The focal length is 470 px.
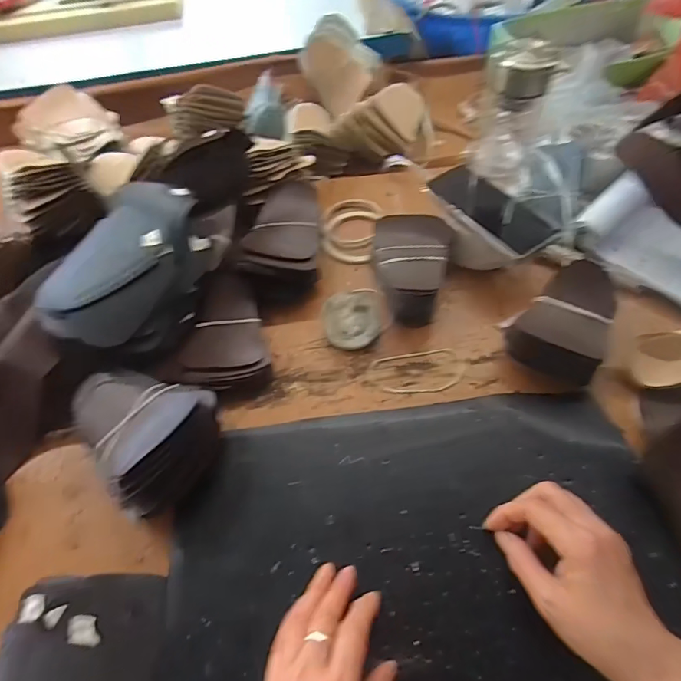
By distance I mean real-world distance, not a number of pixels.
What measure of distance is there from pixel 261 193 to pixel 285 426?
0.323 metres

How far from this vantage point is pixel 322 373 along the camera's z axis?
1.672ft

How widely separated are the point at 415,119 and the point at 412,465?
58.6cm

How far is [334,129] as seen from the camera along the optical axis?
0.737 m

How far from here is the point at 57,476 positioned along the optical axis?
457 millimetres

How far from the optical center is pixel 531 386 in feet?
1.575

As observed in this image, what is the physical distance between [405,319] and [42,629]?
0.422 m

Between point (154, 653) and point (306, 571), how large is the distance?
0.125 metres

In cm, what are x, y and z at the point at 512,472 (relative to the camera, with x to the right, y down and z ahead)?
(15.3, 11.7, 41.6)

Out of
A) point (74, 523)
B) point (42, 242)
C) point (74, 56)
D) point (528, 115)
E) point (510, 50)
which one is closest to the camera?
point (74, 523)

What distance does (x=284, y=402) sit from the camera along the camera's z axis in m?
0.499

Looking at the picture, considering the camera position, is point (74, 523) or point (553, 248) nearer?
point (74, 523)

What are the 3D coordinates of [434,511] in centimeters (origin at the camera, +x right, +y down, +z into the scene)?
(8.0, 14.7, 40.1)

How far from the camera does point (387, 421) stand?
458 millimetres

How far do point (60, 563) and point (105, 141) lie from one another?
57.1 centimetres

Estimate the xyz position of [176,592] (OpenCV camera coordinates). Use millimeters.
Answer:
(-133, 203, 378)

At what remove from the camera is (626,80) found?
75.8 centimetres

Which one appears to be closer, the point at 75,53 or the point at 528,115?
the point at 528,115

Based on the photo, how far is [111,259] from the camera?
480 mm

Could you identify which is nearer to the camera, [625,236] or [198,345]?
[198,345]

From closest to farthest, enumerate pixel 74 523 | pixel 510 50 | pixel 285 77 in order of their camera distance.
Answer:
pixel 74 523, pixel 510 50, pixel 285 77

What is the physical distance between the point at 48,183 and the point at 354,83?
47.3 cm

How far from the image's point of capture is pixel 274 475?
427 mm
